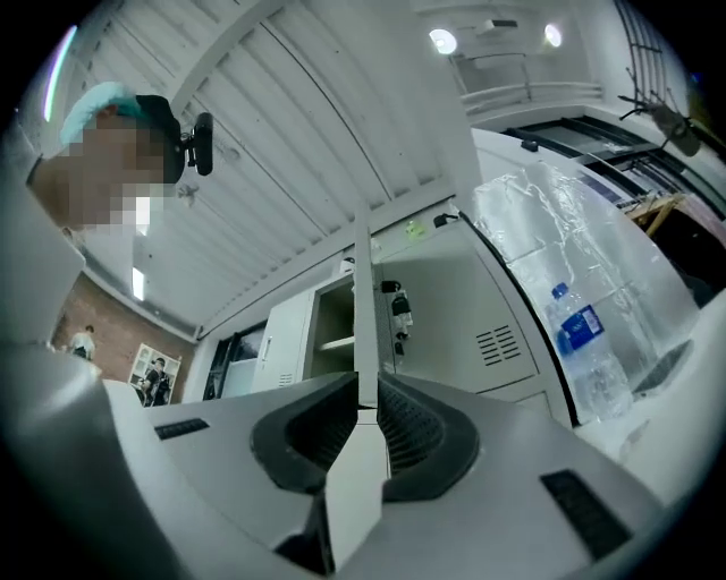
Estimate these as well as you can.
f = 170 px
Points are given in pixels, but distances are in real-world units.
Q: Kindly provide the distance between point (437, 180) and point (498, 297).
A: 1.41 m
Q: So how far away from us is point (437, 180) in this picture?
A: 1.27 m
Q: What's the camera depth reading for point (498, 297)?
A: 0.30 m
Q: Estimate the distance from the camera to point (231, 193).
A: 1.23 m
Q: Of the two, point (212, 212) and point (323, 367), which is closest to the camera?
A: point (323, 367)
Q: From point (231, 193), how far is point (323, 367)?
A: 1.72 m
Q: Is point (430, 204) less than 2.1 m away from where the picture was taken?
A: yes
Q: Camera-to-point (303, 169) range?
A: 1.18 m
